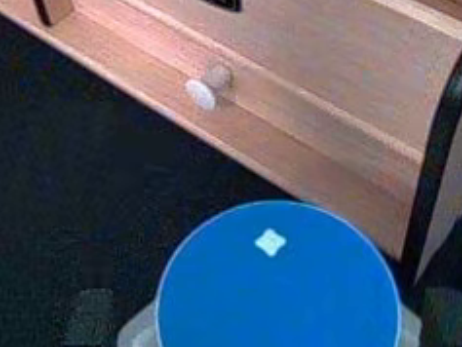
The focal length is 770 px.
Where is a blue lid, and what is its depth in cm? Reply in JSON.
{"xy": [279, 308], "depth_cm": 16.2}
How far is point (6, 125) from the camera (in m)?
0.276
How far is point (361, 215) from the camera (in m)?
0.235
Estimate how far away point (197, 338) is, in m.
0.160
